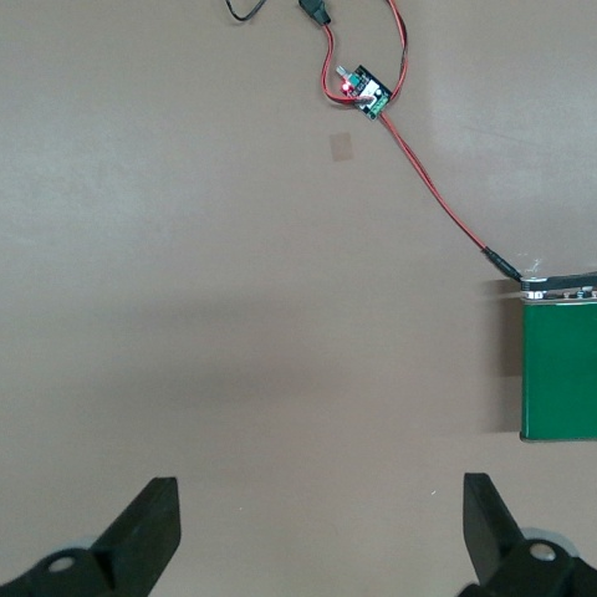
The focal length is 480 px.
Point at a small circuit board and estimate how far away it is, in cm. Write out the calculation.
Pixel: (360, 83)
Opposite edges: (340, 66), (382, 108)
Size in the image = √((382 − 340)² + (108 − 66)²) = 59 px
True size ≈ 6.5 cm
Depth = focal length × true size ÷ size in the image = 480 × 6.5 ÷ 59 = 52.9 cm
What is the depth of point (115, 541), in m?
0.114
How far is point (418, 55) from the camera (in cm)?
52.2
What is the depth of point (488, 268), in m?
0.559
